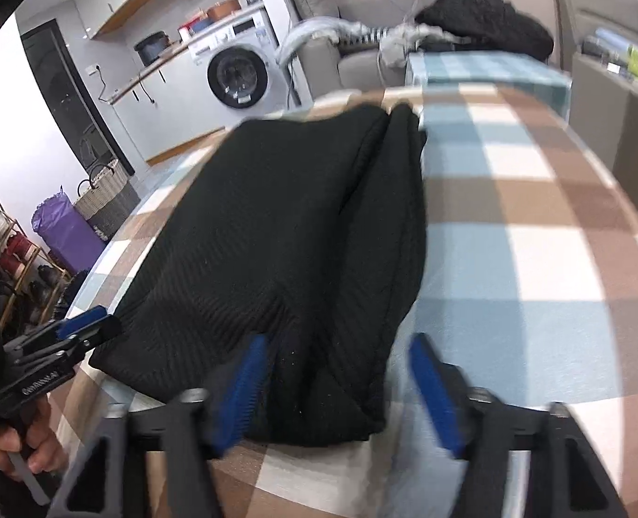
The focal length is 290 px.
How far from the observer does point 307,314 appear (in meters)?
0.132

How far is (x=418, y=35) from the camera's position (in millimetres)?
1037

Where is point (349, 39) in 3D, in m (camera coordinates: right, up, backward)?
(0.157, 1.303, -1.312)

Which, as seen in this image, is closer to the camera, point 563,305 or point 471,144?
point 563,305

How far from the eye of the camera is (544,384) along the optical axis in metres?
0.095

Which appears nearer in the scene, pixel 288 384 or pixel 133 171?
pixel 288 384

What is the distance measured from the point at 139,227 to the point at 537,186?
0.491 m

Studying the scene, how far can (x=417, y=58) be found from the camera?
1008mm

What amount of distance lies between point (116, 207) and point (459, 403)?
176.1cm

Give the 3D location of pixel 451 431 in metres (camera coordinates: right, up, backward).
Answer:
(0.035, -0.047, -0.061)

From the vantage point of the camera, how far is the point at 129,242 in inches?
13.89

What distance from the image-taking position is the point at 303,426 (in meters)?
0.101

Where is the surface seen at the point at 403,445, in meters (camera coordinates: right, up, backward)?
(0.037, -0.084, -0.104)

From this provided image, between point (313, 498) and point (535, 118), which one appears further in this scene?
point (535, 118)

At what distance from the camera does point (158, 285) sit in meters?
0.207

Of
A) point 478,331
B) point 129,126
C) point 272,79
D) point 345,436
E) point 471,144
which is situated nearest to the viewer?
point 345,436

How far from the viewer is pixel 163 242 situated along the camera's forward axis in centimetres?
25.8

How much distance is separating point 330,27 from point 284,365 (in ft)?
5.887

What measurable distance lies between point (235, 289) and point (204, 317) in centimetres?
2.7

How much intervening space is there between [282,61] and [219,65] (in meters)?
0.609

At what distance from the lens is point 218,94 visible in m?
1.786

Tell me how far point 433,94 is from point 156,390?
1.606ft

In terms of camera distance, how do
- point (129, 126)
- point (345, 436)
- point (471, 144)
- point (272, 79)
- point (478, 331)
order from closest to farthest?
point (345, 436) < point (478, 331) < point (471, 144) < point (272, 79) < point (129, 126)
